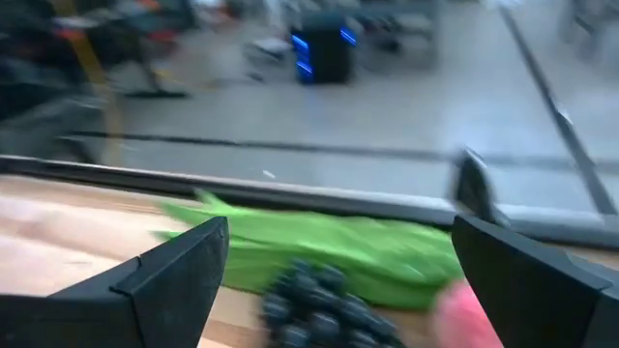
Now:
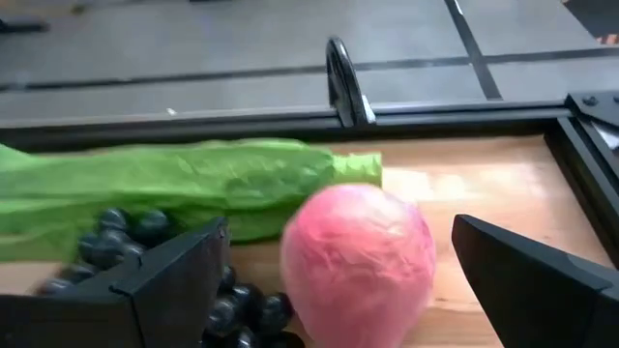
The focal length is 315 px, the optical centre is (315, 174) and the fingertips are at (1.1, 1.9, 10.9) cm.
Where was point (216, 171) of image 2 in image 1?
[381, 246]
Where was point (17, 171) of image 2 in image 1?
[225, 217]
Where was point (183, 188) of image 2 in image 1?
[355, 254]
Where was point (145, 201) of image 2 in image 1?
[321, 258]
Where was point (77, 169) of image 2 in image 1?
[272, 224]
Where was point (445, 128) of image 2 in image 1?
[572, 242]
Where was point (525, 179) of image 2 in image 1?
out of view
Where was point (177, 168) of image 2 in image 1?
[349, 237]
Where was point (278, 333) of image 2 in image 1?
out of view
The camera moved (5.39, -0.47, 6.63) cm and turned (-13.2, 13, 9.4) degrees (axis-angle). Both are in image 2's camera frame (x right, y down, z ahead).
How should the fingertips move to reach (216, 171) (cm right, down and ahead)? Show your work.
In image 1: (381, 246)
Lens distortion: small
Without the rotation = (381, 246) rotated by (13.2, -13, -9.4) degrees = (312, 166)
Parallax in x = 312 - 216 = 96 px
Pixels from centre = 312 - 315 = -3 px
Depth = (focal length * move right - pixels from centre * move ahead) / parallax = (315 * 5.39 - (-3) * 6.63) / 96 = (1697.85 - (-19.89)) / 96 = 1717.74 / 96 = 17.9 cm
Right of the camera = (x - centre x) * depth / focal length = (216 - 315) * 17.9 / 315 = -5.6 cm
Down from the camera = (y - centre y) * depth / focal length = (171 - 174) * 17.9 / 315 = -0.2 cm
From the fingertips = (right, down, depth) - fingertips = (-5.6, -0.2, 17.9) - (1.1, 1.9, 10.9) = (-6.7, -2.1, 7.0) cm
Between the fingers? no
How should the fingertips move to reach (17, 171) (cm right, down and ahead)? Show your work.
In image 1: (225, 217)
Lens distortion: small
Without the rotation = (225, 217) rotated by (13.2, -13, -9.4) degrees = (146, 166)
Parallax in x = 146 - 17 = 129 px
Pixels from centre = 146 - 315 = -169 px
Depth = (focal length * move right - pixels from centre * move ahead) / parallax = (315 * 5.39 - (-169) * 6.63) / 129 = (1697.85 - (-1120.47)) / 129 = 2818.32 / 129 = 21.8 cm
Right of the camera ~ -21.0 cm
Down from the camera ~ -0.2 cm
From the fingertips = (right, down, depth) - fingertips = (-21.0, -0.2, 21.8) - (1.1, 1.9, 10.9) = (-22.1, -2.1, 10.9) cm
Between the fingers? no
